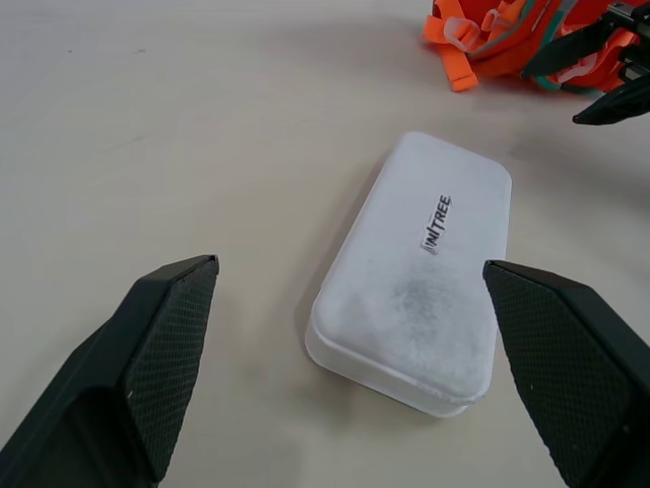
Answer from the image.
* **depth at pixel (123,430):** 6.0 cm.
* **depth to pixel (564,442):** 7.0 cm.
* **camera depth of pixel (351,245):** 17.5 cm.
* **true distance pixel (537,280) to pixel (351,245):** 10.2 cm.
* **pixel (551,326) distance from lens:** 7.5 cm.
